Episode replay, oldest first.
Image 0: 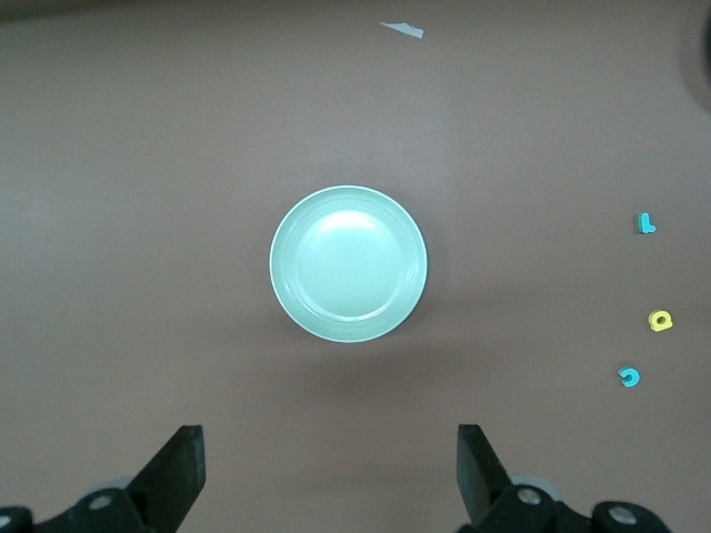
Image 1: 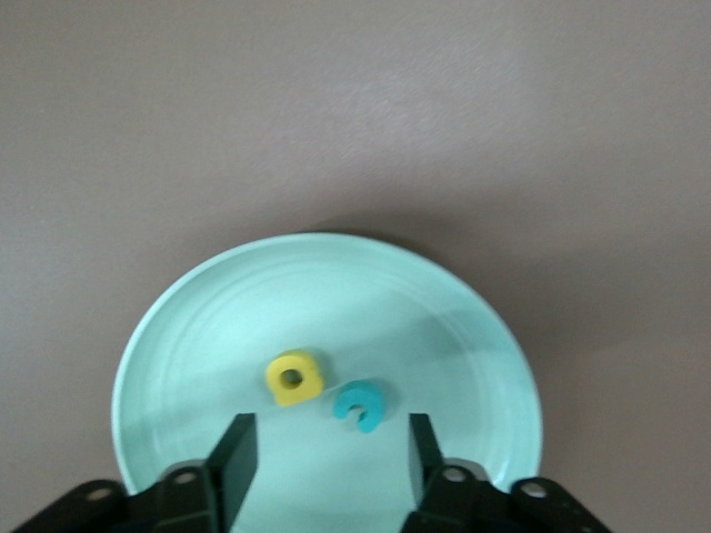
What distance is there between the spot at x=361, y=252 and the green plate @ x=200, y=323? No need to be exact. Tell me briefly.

81 mm or so.

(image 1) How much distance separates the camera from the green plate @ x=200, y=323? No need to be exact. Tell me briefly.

The green plate @ x=200, y=323 sits about 196 mm away.

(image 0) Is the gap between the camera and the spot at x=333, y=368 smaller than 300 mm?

Nope.

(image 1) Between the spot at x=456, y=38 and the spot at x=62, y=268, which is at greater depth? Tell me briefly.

The spot at x=62, y=268 is the farther one.

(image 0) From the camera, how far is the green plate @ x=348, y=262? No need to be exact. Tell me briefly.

Roughly 552 mm from the viewpoint.

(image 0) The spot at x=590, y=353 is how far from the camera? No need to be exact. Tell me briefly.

It's about 564 mm away.

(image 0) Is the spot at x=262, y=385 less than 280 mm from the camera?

Nope.

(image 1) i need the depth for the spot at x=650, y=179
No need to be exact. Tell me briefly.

Roughly 186 mm from the viewpoint.

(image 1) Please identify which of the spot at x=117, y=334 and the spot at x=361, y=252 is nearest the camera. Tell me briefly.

That's the spot at x=361, y=252.

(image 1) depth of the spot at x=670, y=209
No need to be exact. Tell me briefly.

Close to 189 mm.

